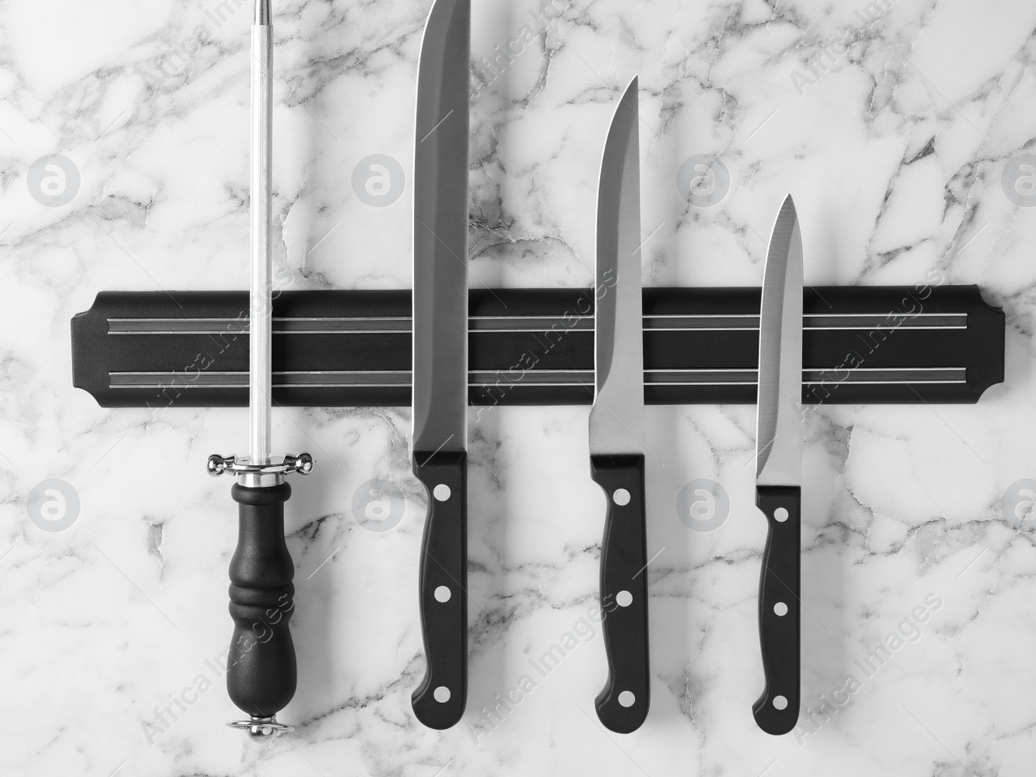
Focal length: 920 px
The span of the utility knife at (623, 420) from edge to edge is 21 mm.
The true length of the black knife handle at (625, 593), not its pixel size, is 113 mm.
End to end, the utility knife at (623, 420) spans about 267 mm.
